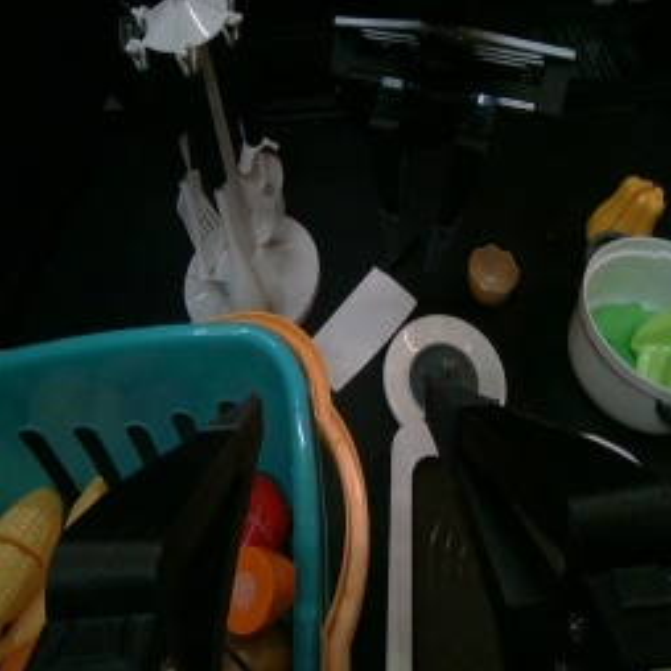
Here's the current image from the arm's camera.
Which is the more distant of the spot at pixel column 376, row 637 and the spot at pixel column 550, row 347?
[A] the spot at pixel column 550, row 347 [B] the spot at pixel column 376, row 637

[A]

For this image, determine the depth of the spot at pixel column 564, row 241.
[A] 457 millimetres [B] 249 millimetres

[A]

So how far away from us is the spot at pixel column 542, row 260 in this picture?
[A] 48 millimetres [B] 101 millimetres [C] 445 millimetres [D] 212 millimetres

[C]

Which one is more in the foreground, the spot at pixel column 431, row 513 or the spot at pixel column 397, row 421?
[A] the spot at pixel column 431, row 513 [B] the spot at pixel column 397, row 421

[A]

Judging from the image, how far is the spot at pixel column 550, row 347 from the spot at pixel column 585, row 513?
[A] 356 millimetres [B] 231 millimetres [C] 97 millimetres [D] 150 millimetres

[A]

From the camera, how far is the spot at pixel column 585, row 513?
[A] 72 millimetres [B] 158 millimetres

[A]

